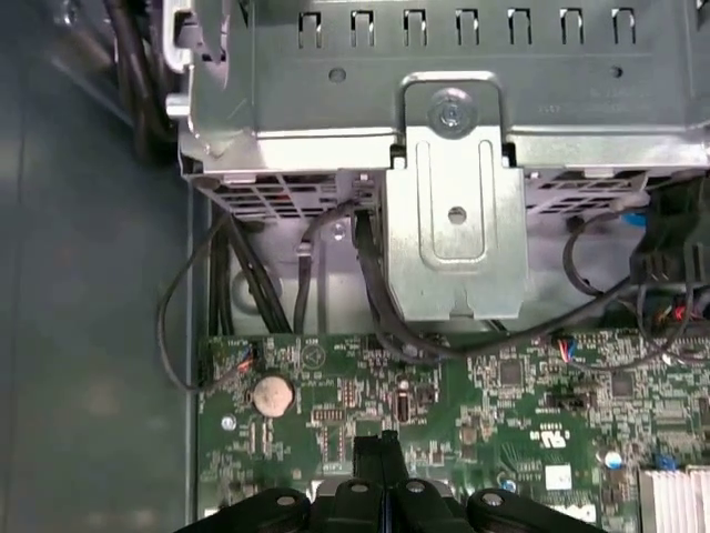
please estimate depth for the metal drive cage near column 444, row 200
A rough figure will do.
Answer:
around 15 centimeters
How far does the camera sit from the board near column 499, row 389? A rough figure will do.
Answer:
around 23 centimeters
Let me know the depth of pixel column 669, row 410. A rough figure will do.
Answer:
around 23 centimeters
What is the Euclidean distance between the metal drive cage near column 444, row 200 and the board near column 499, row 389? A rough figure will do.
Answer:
around 12 centimeters
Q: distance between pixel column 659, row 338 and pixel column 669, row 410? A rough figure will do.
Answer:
around 4 centimeters
